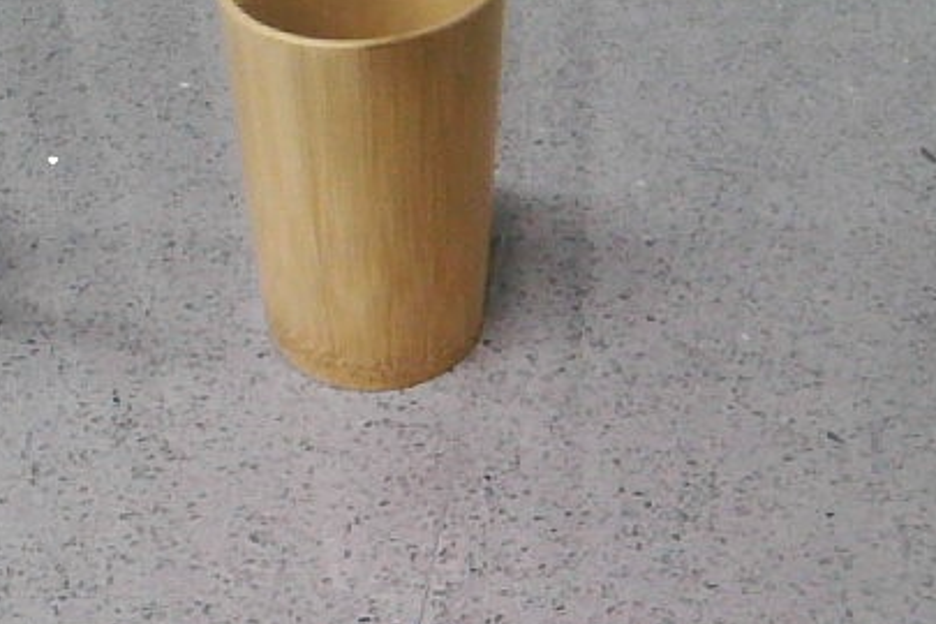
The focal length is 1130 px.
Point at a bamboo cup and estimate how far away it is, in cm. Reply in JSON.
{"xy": [364, 54], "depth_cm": 28.4}
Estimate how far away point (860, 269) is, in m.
0.431
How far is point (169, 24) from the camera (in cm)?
54.2
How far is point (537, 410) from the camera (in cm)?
38.6
